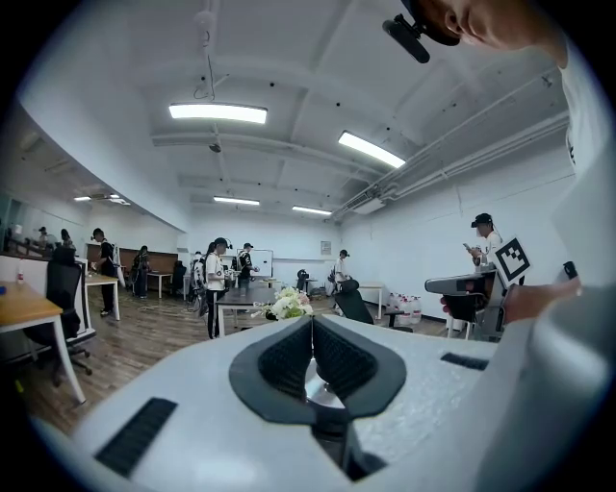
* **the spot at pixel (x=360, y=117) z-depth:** 2.040 m
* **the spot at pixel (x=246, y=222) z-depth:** 4.946 m
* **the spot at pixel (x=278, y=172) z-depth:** 3.524 m
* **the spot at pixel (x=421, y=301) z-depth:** 2.702 m
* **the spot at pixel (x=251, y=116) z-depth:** 1.317 m
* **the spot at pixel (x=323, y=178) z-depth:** 3.753 m
